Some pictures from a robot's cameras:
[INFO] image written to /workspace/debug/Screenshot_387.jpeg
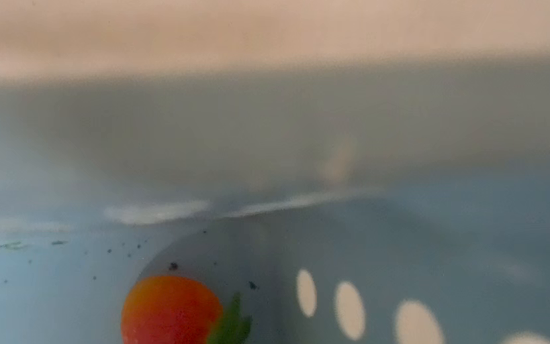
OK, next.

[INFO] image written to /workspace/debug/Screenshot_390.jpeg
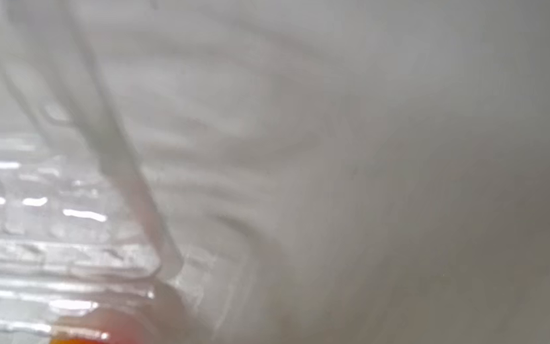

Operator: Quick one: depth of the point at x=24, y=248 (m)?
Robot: It's about 0.097 m away.
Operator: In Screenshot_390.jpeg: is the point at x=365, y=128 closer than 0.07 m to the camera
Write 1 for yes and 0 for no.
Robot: 0
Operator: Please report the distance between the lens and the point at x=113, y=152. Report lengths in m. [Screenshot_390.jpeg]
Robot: I'd estimate 0.096 m.
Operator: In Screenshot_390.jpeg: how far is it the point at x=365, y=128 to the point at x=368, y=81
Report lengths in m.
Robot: About 0.008 m, straight-line.
